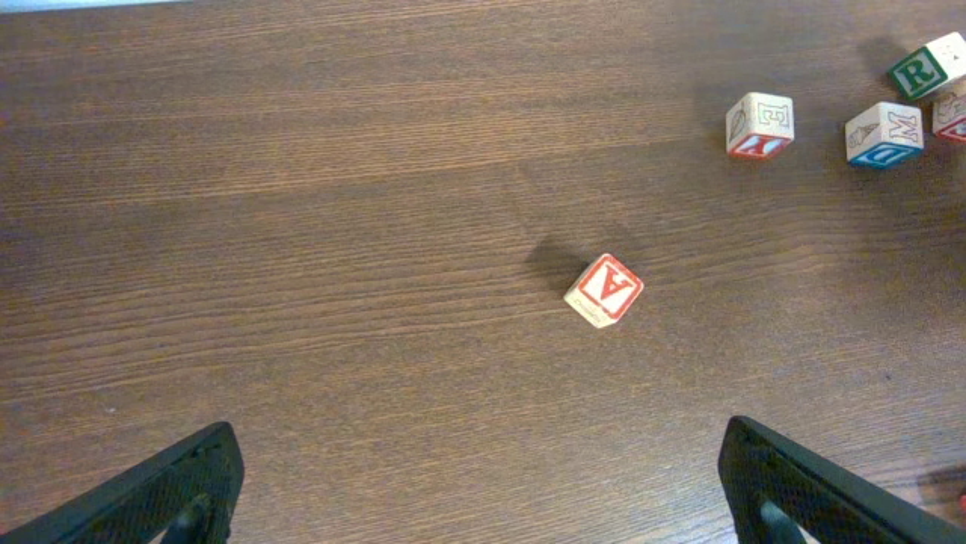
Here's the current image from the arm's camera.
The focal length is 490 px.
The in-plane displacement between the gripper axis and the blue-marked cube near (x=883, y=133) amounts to 10.5 inches to the right and 0.5 inches up.
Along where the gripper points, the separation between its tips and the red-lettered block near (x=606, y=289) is 7.0 inches.
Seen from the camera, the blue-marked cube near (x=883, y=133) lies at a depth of 12.8 inches.
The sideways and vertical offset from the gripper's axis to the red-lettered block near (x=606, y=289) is 2.7 inches to the right and 2.3 inches down.
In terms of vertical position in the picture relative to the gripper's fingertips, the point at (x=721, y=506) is further down.
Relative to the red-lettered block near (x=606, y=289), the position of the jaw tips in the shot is lower.
